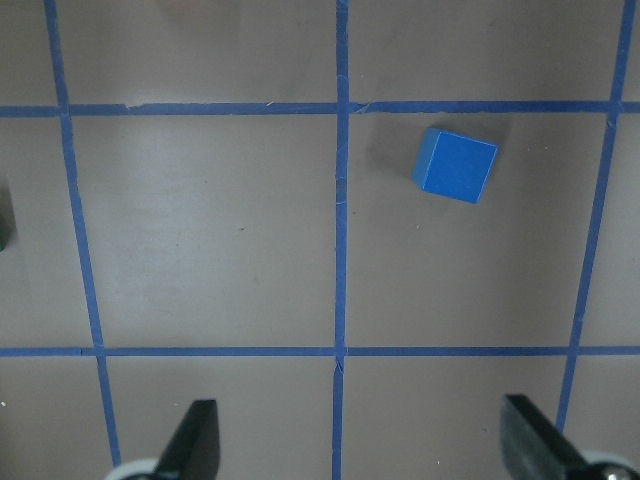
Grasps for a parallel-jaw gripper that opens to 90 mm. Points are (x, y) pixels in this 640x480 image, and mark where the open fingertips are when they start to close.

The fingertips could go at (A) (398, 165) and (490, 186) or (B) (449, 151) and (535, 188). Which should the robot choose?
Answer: A

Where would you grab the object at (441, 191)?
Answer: [[431, 210], [473, 115]]

